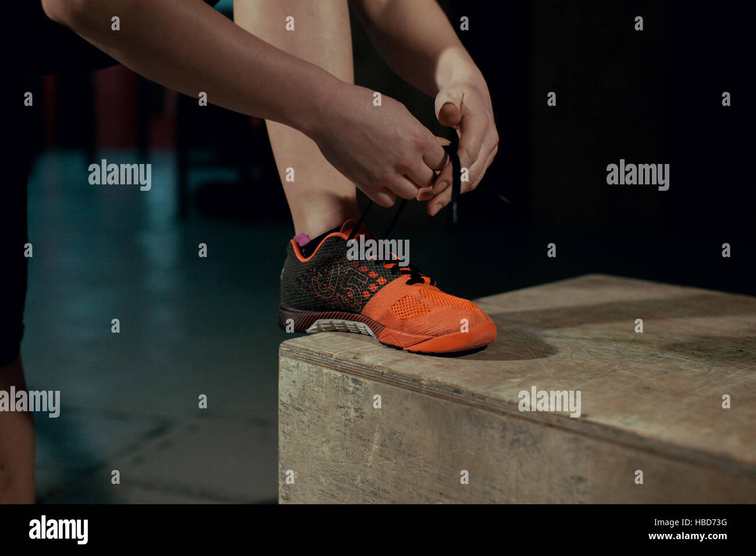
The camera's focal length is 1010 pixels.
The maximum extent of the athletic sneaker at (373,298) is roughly 0.25m.
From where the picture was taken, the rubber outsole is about 1.11m away.
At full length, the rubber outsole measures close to 0.24m.
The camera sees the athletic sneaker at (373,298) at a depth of 1.12m.
